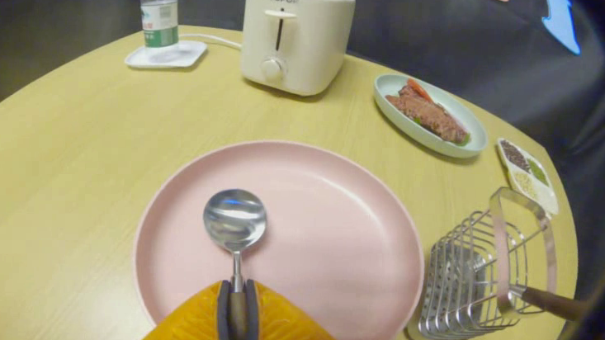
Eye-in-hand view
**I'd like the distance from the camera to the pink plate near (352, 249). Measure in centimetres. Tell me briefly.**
The camera sees the pink plate near (352, 249) at a depth of 21.0 cm.

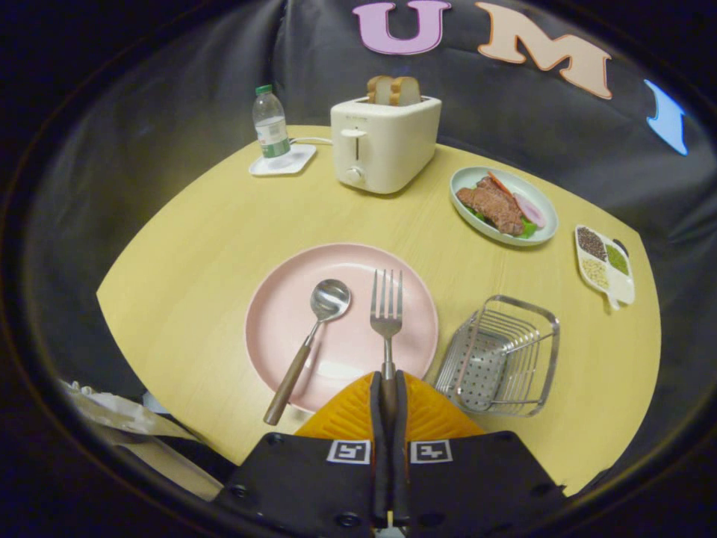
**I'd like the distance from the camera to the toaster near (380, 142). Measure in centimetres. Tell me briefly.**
The camera sees the toaster near (380, 142) at a depth of 29.9 cm.

